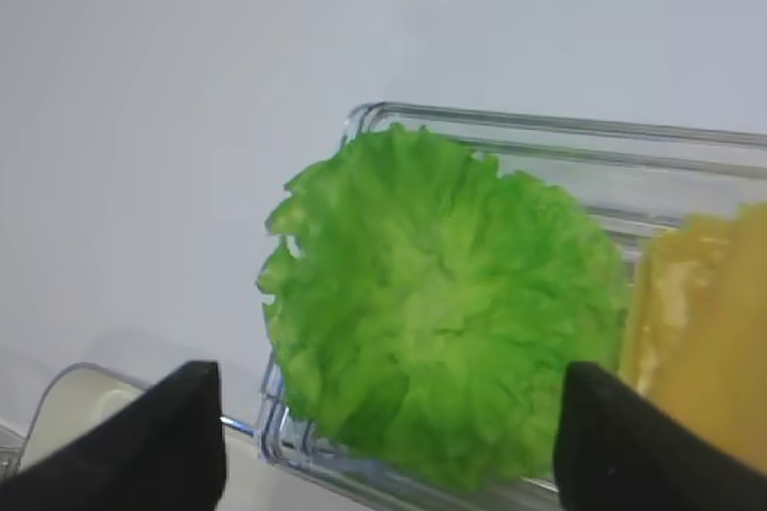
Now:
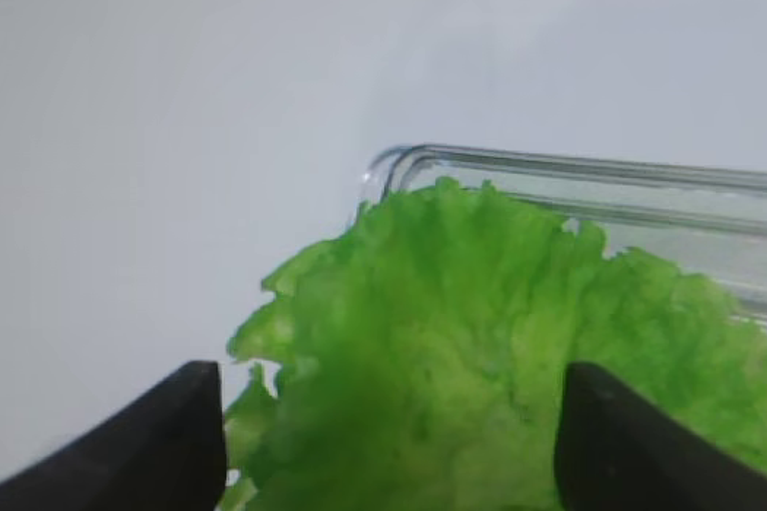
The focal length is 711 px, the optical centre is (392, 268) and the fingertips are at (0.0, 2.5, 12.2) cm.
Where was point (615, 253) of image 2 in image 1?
[505, 173]
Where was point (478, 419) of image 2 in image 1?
[420, 277]
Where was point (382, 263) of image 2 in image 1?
[357, 175]
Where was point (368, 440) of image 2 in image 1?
[351, 281]
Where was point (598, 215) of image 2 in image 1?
[494, 148]
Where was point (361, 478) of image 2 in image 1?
[347, 303]
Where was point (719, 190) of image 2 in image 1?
[570, 132]
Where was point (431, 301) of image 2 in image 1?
[389, 202]
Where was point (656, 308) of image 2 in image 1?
[529, 207]
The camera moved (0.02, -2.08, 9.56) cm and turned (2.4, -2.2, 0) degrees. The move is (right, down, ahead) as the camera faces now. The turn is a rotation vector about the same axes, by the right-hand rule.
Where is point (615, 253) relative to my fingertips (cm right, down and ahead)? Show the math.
Same point in image 1: (505, 173)
Lens distortion: small
Corrected for the turn = (505, 173) rotated by (-2.4, 2.2, 0) degrees = (533, 203)
Disparity in x = 533 - 615 = -82 px
Pixels from centre = 533 - 392 = 141 px
Depth = (focal length * move right - pixels from centre * move ahead) / disparity = (711 * 0.02 - 141 * 9.56) / (-82) = (14.22 - 1347.96) / (-82) = -1333.74 / (-82) = 16.3 cm
Right of the camera = (x - centre x) * depth / focal length = (615 - 392) * 16.3 / 711 = 5.1 cm
Down from the camera = (y - centre y) * depth / focal length = (253 - 268) * 16.3 / 711 = -0.3 cm
Offset = (right, down, depth) - fingertips = (5.1, -0.3, 16.3) - (0.0, 2.5, 12.2) = (5.1, -2.8, 4.1) cm
Would closing now pinch that exact spot? no
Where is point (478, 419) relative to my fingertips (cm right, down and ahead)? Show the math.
Same point in image 1: (420, 277)
Lens distortion: small
Corrected for the turn = (420, 277) rotated by (-2.4, 2.2, 0) degrees = (447, 307)
Disparity in y = 307 - 419 = -112 px
Pixels from centre = 307 - 268 = 39 px
Depth = (focal length * move down - pixels from centre * move ahead) / disparity = (711 * (-2.08) - 39 * 9.56) / (-112) = (-1478.88 - 372.84) / (-112) = -1851.72 / (-112) = 16.5 cm
Right of the camera = (x - centre x) * depth / focal length = (478 - 392) * 16.5 / 711 = 2.0 cm
Down from the camera = (y - centre y) * depth / focal length = (419 - 268) * 16.5 / 711 = 3.5 cm
Offset = (right, down, depth) - fingertips = (2.0, 3.5, 16.5) - (0.0, 2.5, 12.2) = (2.0, 1.0, 4.3) cm
Would closing now pinch that exact spot? no
